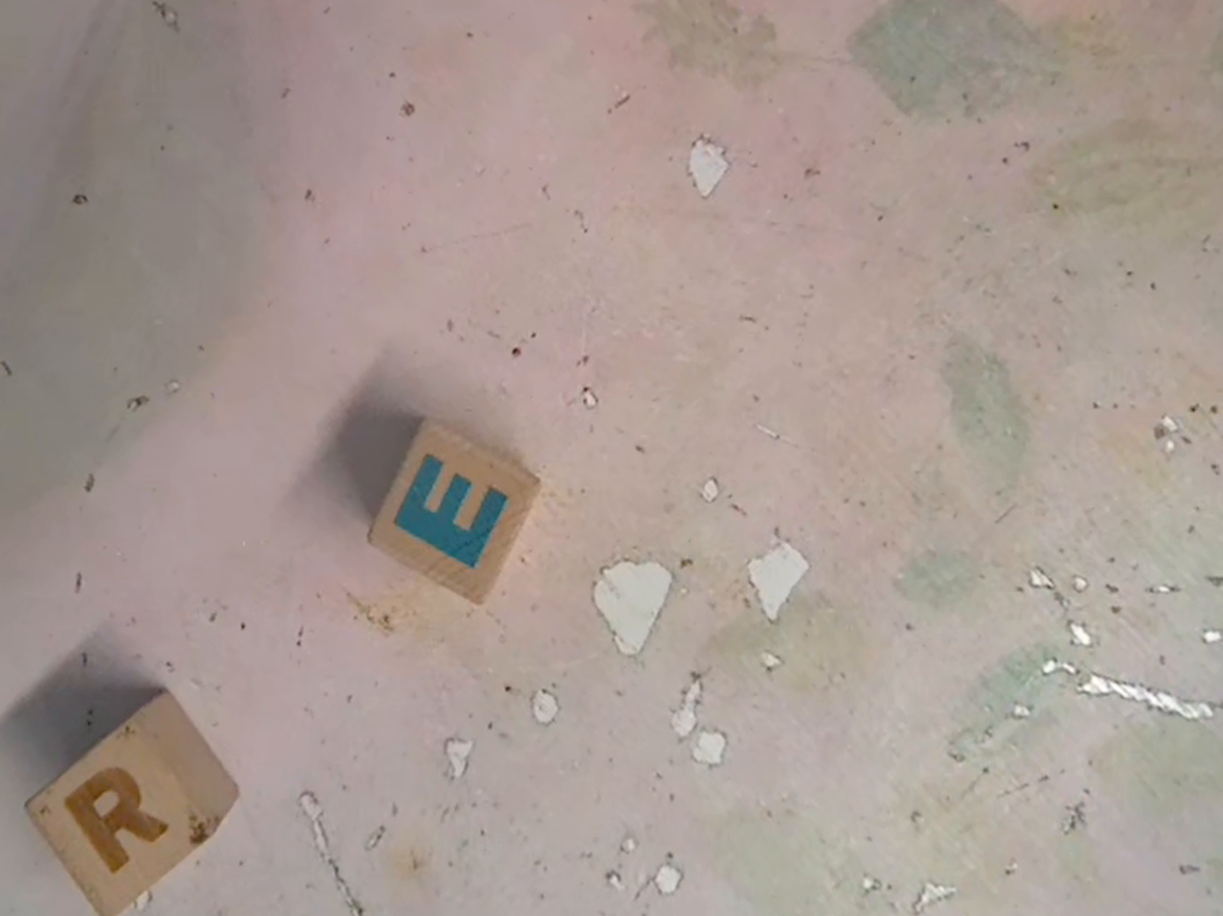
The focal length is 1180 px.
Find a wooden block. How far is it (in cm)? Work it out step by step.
Pixel: (131, 811)
Endpoints: (90, 752), (183, 861)
Apparent size = sqrt((183 - 90)^2 + (861 - 752)^2) = 143 px
Real size: about 2.9 cm
Distance = focal length * real size / apparent size = 1180 * 2.9 / 143 = 23.9 cm
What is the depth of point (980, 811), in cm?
28.2
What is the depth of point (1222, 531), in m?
0.285
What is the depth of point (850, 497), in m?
0.284
